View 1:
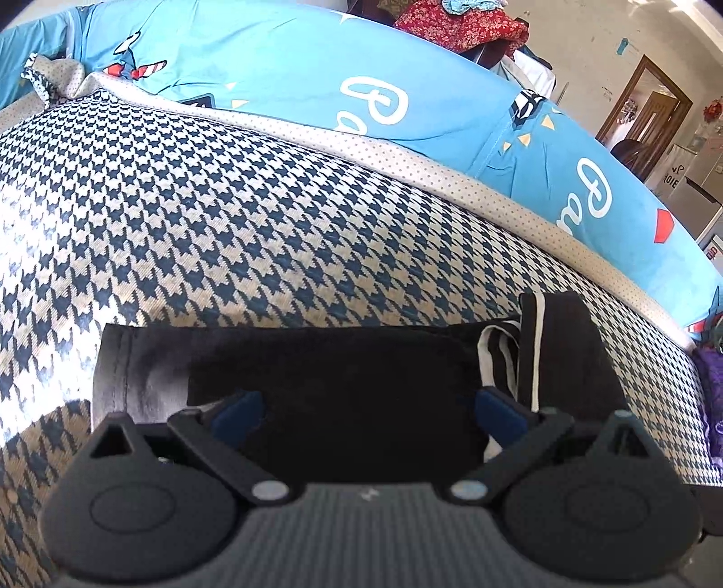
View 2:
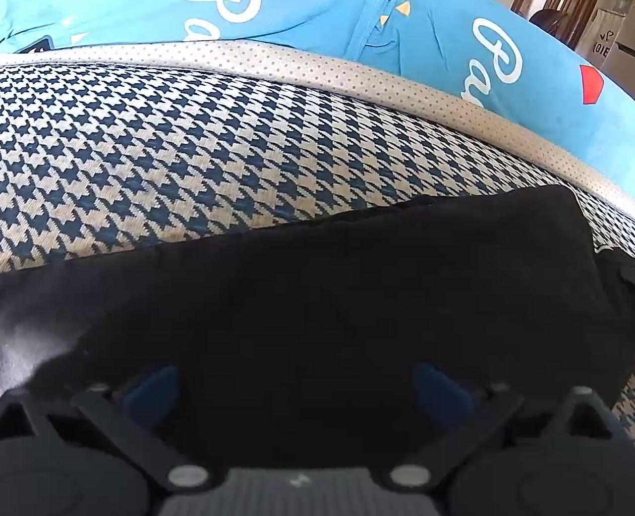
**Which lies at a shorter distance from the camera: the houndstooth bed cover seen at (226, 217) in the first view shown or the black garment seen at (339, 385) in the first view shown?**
It's the black garment.

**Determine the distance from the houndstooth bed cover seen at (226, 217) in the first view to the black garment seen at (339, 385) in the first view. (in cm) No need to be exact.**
Straight line: 17 centimeters.

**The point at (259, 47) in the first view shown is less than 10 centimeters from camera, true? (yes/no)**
No.

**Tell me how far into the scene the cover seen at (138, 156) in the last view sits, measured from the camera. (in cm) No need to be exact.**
24 centimeters from the camera.

